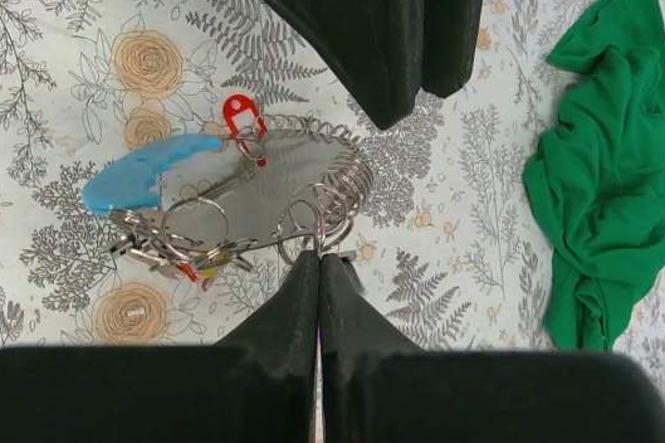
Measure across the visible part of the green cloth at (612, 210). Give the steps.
True size: about 29.4 cm
Edges: (582, 15), (629, 320)
Size in pixels = sqrt((629 - 582)^2 + (320 - 15)^2) = 309 px
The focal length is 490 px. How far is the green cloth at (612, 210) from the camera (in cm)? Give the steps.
Depth = focal length * true size / size in pixels = 490 * 29.4 / 309 = 46.6 cm
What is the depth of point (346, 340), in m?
0.080
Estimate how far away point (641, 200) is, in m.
0.416
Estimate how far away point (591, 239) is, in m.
0.426
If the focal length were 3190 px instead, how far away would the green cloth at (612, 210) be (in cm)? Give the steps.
Depth = focal length * true size / size in pixels = 3190 * 29.4 / 309 = 303.5 cm
